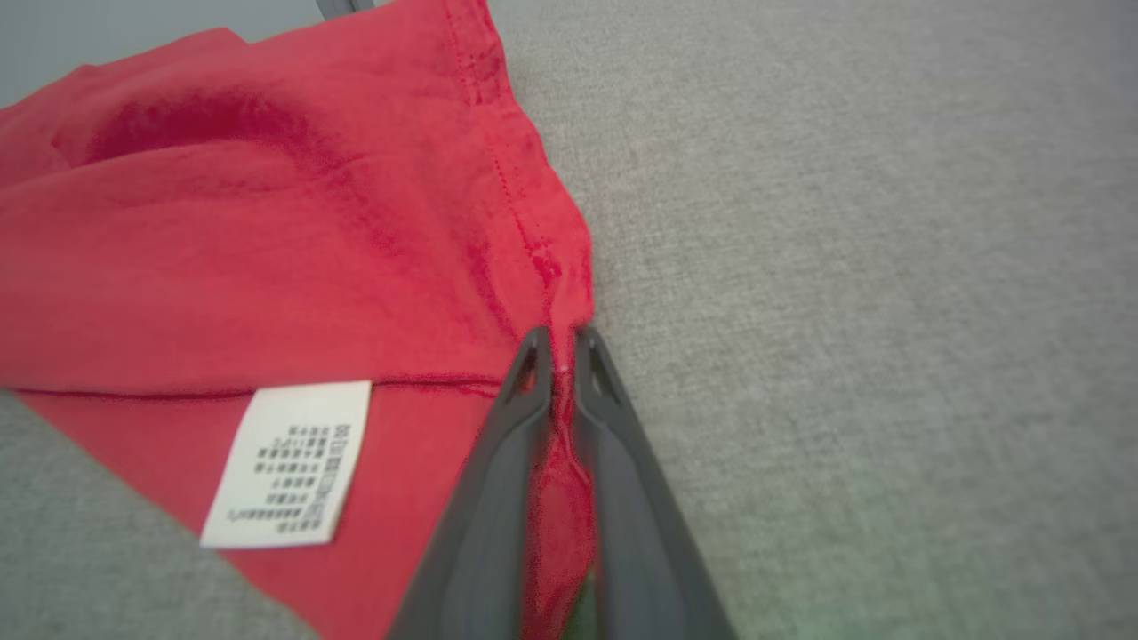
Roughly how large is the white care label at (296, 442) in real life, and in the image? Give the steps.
True size ≈ 3.2 cm
Opposite edges: (263, 547), (315, 384)
Apparent size = √((315 − 263)² + (547 − 384)²) = 171 px
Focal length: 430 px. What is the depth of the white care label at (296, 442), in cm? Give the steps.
Depth = focal length × true size / apparent size = 430 × 3.2 / 171 = 8.0 cm
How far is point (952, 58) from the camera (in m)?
0.147
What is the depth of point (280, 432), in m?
0.088
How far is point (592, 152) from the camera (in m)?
0.137
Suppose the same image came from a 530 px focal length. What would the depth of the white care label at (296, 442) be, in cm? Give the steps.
Depth = focal length × true size / apparent size = 530 × 3.2 / 171 = 9.9 cm
